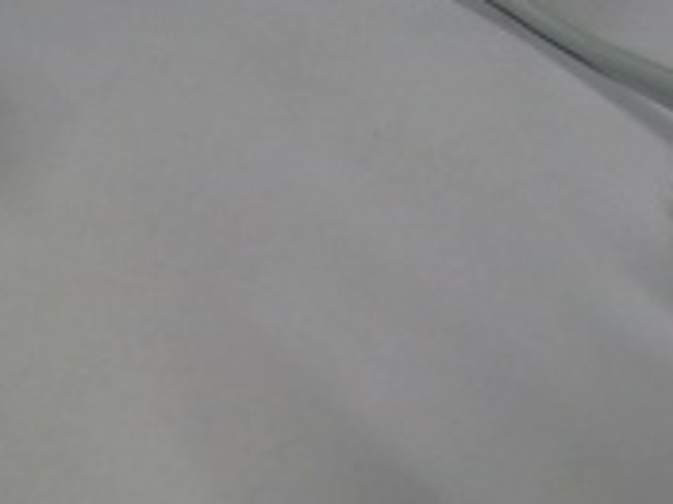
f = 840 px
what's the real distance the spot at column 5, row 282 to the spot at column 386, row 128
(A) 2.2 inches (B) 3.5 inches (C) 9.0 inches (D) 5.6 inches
D
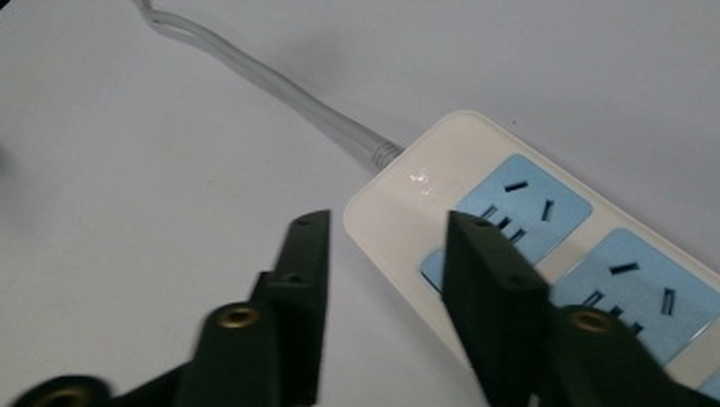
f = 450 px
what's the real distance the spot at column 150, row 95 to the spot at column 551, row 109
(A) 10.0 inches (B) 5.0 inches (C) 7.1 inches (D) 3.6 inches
A
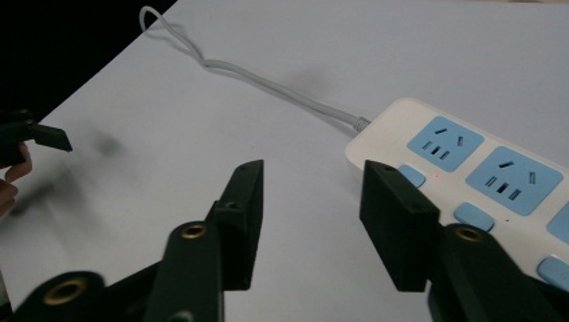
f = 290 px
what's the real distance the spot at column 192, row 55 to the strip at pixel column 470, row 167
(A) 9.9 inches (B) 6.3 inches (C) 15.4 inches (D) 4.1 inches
C
